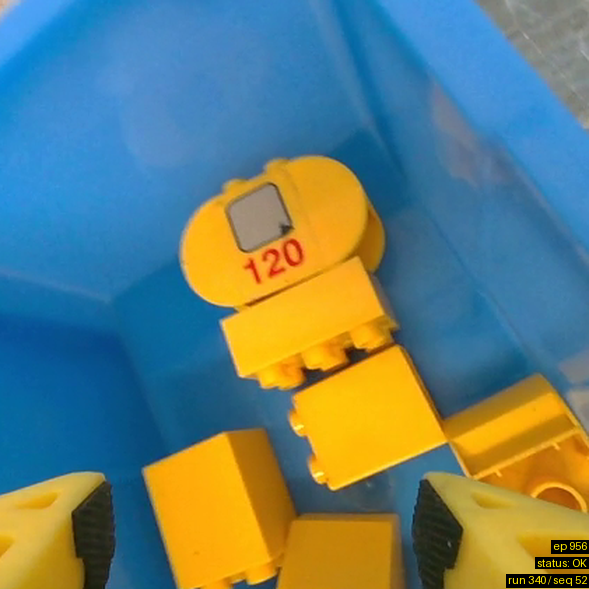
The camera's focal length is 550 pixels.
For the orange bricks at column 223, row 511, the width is 4 cm.
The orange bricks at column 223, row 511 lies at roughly 16 cm from the camera.
